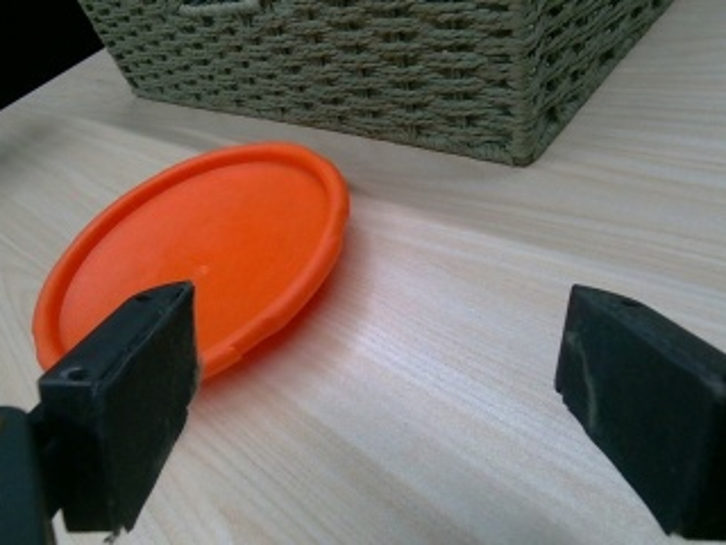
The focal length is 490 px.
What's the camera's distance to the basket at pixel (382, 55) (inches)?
The camera is 9.1 inches from the basket at pixel (382, 55).

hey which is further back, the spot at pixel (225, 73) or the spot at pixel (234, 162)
I think the spot at pixel (225, 73).

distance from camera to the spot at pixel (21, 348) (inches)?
It's roughly 9.0 inches from the lens.

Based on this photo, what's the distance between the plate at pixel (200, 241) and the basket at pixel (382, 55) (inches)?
The distance is about 4.9 inches.

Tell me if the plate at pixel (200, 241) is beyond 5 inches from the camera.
Yes.

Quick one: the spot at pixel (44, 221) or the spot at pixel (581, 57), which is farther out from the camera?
The spot at pixel (44, 221) is further away.

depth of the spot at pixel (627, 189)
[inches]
7.8 inches from the camera.

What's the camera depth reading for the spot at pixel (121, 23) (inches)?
Maybe 14.6 inches.

